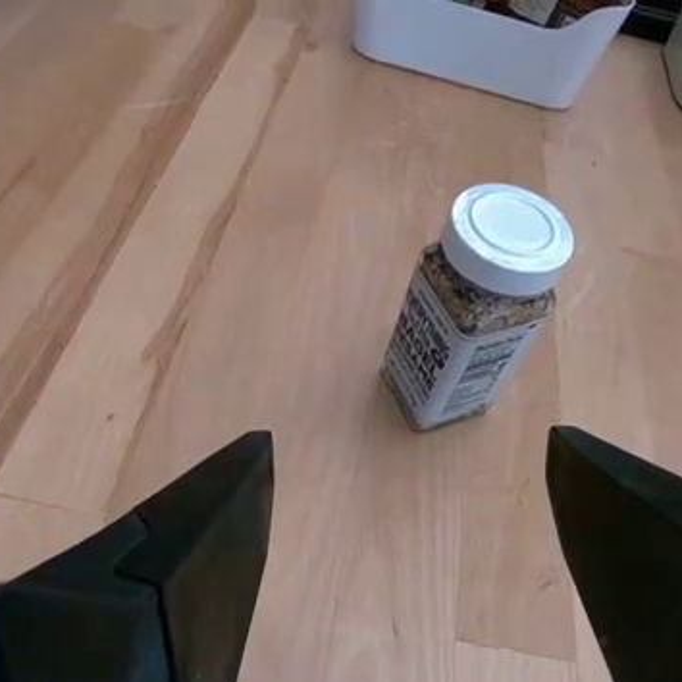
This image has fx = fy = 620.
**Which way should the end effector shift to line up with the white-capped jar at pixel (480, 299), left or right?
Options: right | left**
right

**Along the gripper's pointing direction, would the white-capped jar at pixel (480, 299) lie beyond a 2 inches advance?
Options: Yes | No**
Yes

